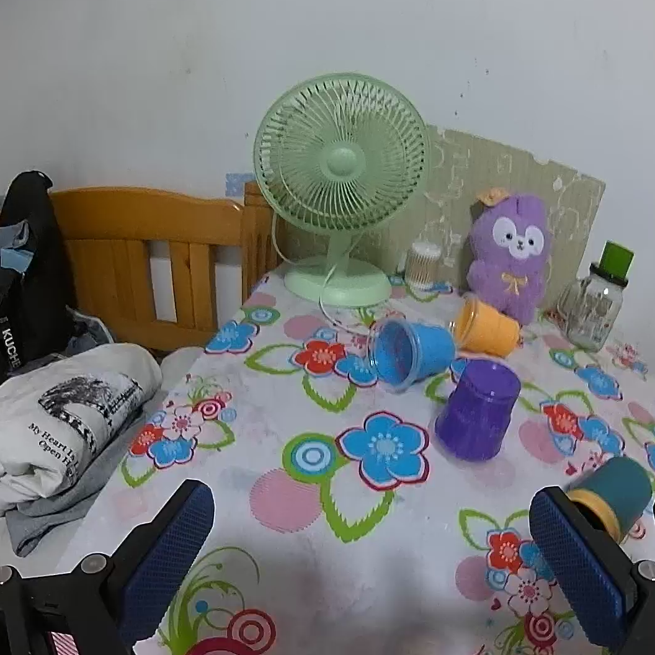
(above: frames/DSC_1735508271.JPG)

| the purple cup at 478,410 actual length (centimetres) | 9.6 |
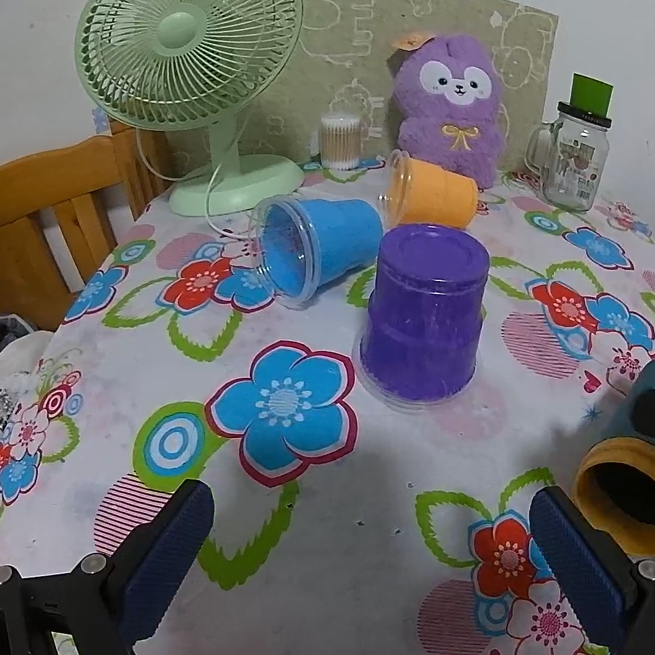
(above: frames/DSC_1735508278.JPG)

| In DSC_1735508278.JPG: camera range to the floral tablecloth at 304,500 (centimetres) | 17.3 |
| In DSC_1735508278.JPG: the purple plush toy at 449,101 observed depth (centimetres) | 36.4 |
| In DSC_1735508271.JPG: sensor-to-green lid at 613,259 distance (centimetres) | 50.1 |
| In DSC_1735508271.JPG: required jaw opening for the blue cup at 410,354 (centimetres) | 9.3 |
